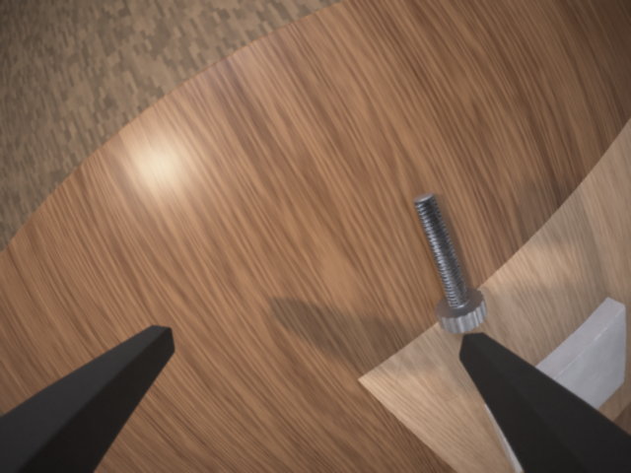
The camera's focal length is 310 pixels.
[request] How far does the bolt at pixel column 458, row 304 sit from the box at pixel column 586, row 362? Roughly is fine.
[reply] 0.15 meters
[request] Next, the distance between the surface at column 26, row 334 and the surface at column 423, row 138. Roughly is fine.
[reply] 0.32 meters
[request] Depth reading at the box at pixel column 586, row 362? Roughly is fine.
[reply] 0.16 meters
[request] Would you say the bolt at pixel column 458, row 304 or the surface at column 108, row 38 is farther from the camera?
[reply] The surface at column 108, row 38
